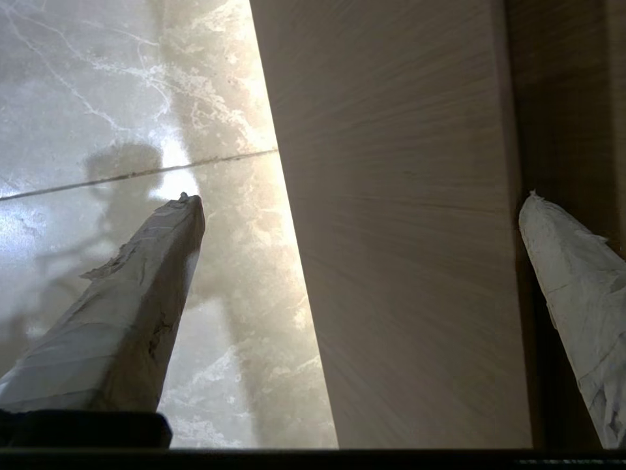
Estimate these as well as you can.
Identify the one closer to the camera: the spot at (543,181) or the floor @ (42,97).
the spot at (543,181)

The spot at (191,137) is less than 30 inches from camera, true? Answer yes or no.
yes

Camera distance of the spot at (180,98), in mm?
504 millimetres

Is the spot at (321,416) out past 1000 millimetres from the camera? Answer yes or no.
no

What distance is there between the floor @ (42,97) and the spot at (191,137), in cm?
15.6 centimetres

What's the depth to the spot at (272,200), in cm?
55.1 centimetres

